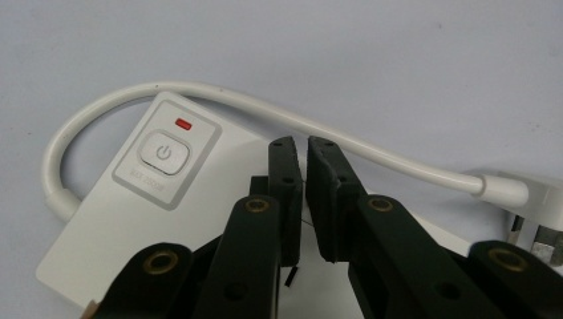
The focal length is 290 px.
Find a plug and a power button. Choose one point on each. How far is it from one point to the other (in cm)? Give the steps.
Plug: pixel (542, 209), depth ~ 10.8 cm
Power button: pixel (165, 153), depth ~ 11.1 cm
Gap in the image plane ~ 14.5 cm
Depth gap = 11.1 - 10.8 = 0.3 cm
Total distance = sqrt(gap in the image plane**2 + depth gap**2) = sqrt(14.5**2 + 0.3**2) = 14.5 cm
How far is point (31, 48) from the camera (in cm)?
15.2
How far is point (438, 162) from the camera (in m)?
0.143
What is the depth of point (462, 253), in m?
0.092
